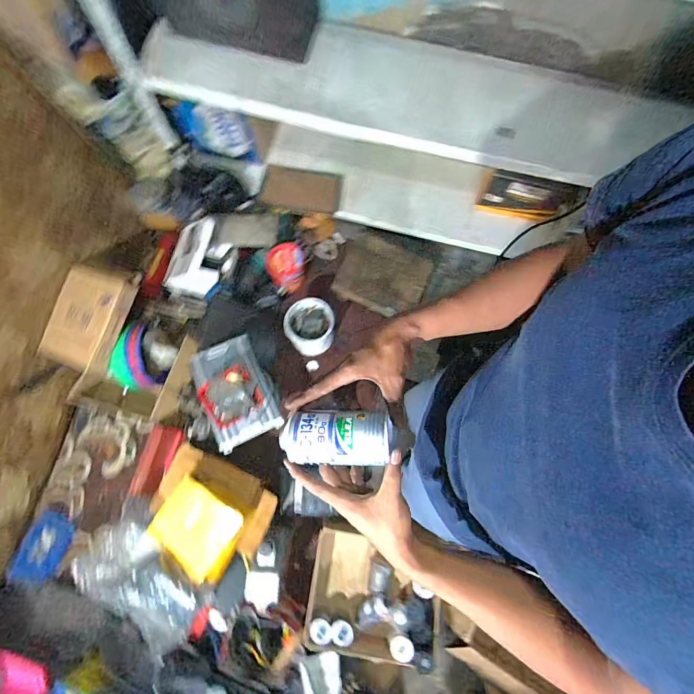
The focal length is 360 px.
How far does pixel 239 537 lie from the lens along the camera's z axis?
1.146 meters

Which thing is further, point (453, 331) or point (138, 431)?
point (138, 431)

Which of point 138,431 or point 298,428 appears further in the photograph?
point 138,431

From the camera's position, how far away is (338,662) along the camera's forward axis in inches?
45.74

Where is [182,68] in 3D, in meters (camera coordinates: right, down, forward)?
(-0.548, -0.926, 1.208)

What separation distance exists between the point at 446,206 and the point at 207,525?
4.803 ft

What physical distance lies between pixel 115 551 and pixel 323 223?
1361mm

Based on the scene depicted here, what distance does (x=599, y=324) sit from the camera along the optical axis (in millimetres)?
360

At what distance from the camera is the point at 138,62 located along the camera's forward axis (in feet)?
3.553

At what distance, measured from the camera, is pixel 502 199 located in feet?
4.765

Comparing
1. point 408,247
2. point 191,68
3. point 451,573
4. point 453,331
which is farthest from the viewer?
point 408,247

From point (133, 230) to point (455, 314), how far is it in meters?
1.534

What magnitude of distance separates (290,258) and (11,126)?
947mm

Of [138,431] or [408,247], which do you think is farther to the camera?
[408,247]

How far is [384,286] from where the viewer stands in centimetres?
147.6

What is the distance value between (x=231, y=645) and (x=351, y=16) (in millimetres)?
2008

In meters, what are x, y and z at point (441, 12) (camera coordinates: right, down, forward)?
(0.296, -1.050, 1.141)

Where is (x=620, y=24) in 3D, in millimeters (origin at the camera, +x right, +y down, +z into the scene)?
(741, -874, 985)

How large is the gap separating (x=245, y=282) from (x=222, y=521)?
2.834 ft

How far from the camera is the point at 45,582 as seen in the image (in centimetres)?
121.6

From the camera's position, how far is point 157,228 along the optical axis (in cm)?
154.8

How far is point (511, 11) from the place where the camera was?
3.642 ft

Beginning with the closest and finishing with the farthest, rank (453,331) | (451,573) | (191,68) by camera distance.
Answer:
(451,573) → (453,331) → (191,68)
